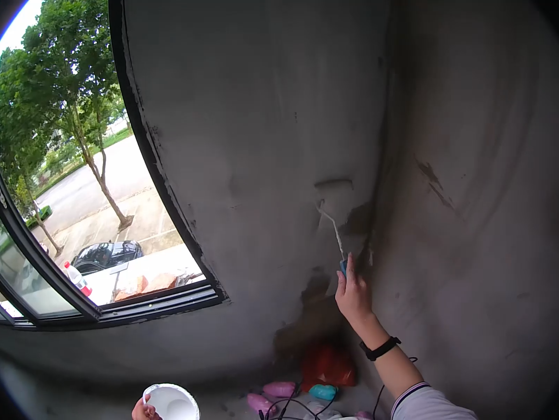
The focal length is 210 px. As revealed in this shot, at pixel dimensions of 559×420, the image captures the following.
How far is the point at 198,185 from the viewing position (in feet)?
1.361

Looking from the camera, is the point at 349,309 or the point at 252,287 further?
the point at 252,287

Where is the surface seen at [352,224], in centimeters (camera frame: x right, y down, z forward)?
(23.1, 4.6, 65.1)

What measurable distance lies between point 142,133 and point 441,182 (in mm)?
600

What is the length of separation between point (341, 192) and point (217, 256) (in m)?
0.368

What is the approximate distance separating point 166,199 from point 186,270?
20.25 inches

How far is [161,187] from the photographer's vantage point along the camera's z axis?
37.9 centimetres

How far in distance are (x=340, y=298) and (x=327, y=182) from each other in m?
0.278

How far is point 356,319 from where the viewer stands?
0.402 m

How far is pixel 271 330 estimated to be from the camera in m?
0.964

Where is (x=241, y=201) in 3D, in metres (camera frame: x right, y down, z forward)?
(-0.085, -0.019, 0.468)

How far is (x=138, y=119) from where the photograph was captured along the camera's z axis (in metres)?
0.290

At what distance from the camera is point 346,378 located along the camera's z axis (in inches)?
43.42

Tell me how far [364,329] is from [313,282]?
16.55 inches

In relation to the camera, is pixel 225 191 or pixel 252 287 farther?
pixel 252 287

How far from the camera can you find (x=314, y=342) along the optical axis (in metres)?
1.127

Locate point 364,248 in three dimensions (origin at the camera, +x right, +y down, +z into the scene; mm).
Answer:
(316, 143, 744)

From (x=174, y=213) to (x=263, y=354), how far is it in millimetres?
1142

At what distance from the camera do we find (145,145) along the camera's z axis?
0.322m

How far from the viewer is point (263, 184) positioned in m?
0.464
